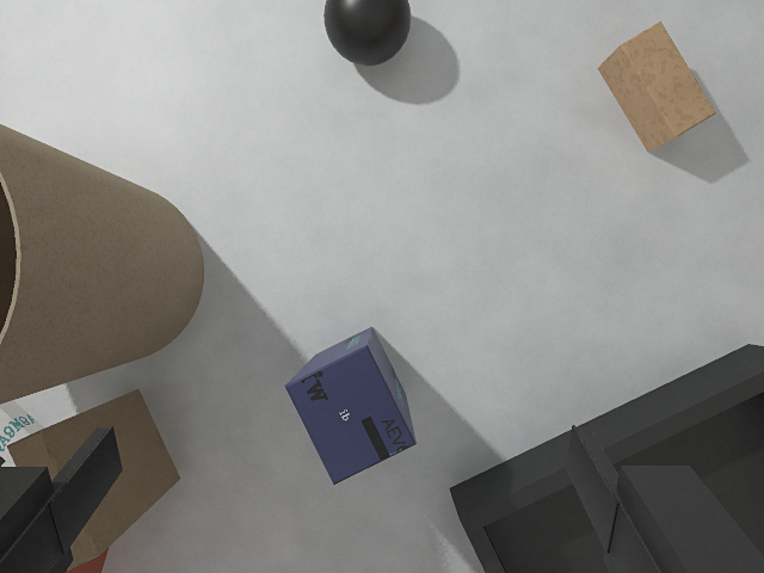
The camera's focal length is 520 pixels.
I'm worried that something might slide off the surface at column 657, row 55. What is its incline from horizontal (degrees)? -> 0°
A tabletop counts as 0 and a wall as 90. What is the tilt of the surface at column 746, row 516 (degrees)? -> 0°
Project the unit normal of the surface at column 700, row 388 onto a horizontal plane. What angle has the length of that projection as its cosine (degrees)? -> 0°
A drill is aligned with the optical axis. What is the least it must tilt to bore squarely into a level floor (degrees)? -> 0°
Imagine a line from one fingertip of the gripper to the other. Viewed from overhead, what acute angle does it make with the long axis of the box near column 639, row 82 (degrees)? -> 59°
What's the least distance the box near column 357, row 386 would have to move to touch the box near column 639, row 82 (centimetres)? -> 17.3 centimetres
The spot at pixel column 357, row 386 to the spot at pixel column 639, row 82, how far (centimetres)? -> 20.0 centimetres
